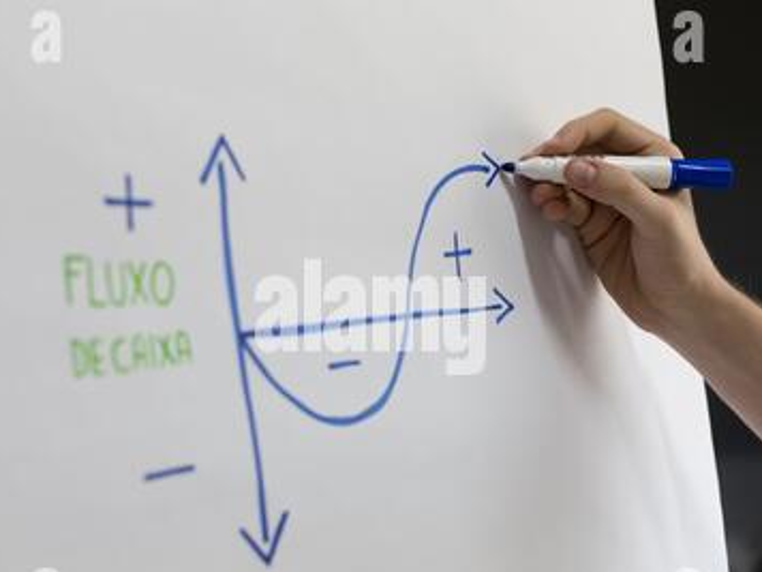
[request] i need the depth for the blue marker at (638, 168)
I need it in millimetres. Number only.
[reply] 951
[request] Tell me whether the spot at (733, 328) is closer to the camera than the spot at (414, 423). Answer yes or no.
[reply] No.
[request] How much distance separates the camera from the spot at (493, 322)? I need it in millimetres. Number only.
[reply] 898
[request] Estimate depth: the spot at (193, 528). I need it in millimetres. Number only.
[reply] 737
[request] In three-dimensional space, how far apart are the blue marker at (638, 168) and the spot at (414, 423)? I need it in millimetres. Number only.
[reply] 231
